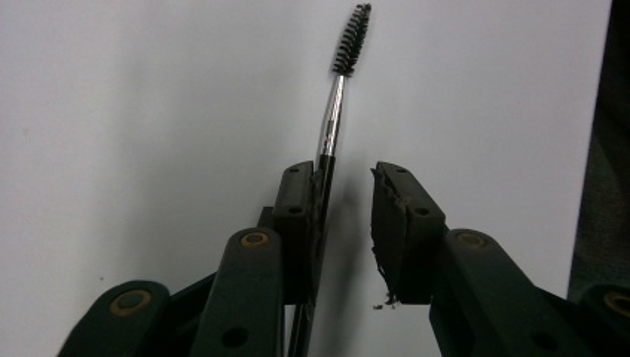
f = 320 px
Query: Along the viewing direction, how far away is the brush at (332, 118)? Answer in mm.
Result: 122mm
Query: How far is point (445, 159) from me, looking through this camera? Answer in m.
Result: 0.123m
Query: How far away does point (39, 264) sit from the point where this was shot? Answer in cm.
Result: 12.3cm
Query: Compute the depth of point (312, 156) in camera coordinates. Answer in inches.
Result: 4.8in
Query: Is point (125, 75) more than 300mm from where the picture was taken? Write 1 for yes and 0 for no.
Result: 0
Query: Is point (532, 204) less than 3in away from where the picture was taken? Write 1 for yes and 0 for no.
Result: 0
